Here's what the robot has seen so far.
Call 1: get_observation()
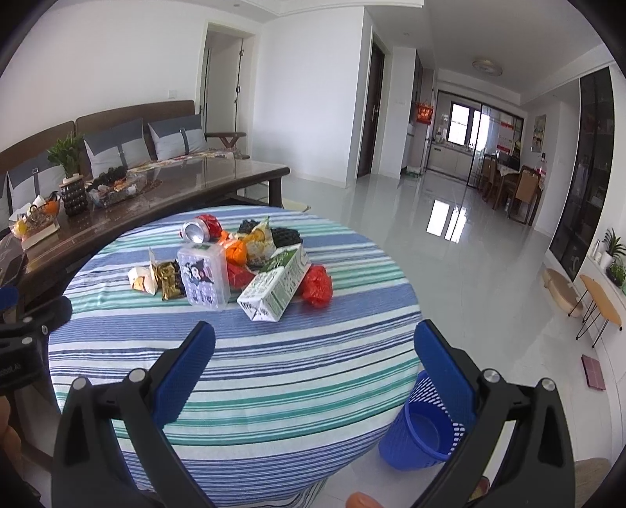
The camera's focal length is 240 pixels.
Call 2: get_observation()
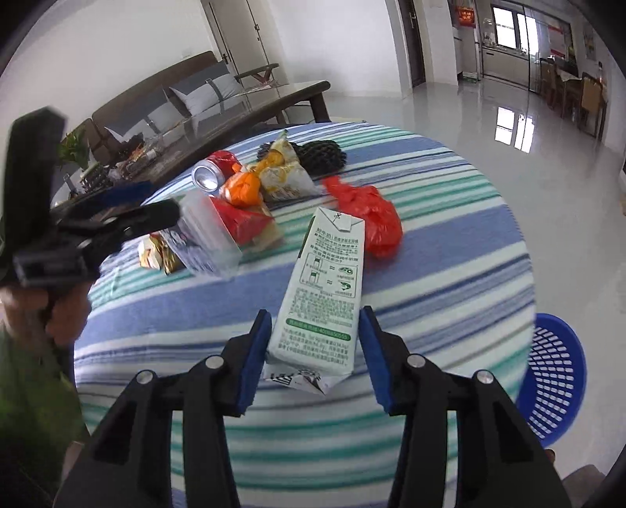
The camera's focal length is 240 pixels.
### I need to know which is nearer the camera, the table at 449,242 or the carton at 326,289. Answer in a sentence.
In the comparison between the table at 449,242 and the carton at 326,289, the closer to the camera is the carton.

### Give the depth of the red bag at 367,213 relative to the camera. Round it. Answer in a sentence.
The distance from the camera to the red bag at 367,213 comes out to 0.20 m.

